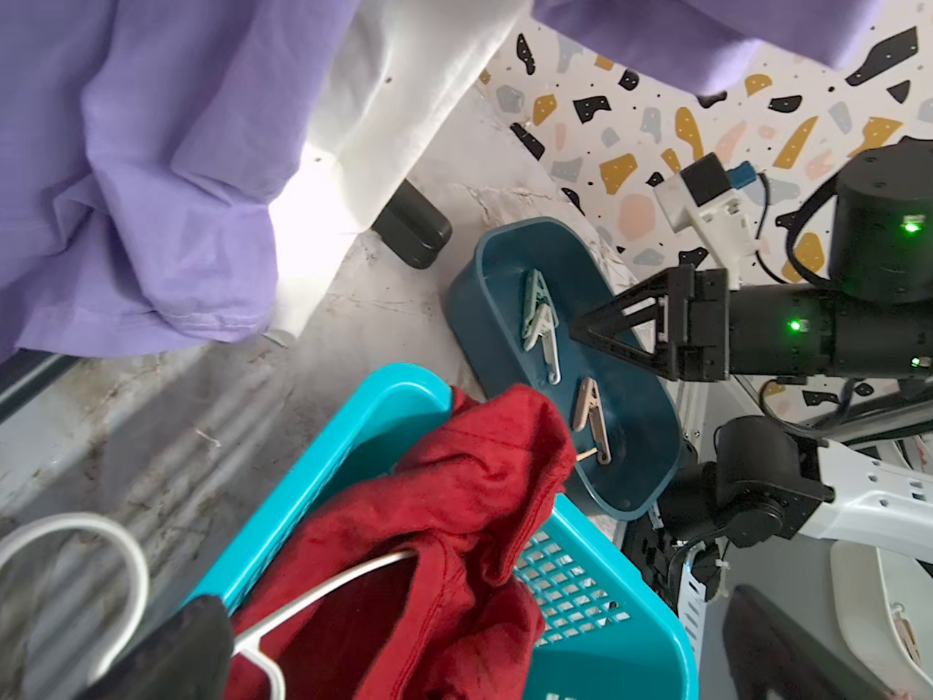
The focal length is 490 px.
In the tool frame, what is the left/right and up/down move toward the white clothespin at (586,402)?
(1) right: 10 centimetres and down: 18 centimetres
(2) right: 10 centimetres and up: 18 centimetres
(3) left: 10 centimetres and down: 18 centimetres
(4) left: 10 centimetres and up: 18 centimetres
1
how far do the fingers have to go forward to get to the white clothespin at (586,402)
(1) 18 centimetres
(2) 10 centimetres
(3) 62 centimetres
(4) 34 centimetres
4
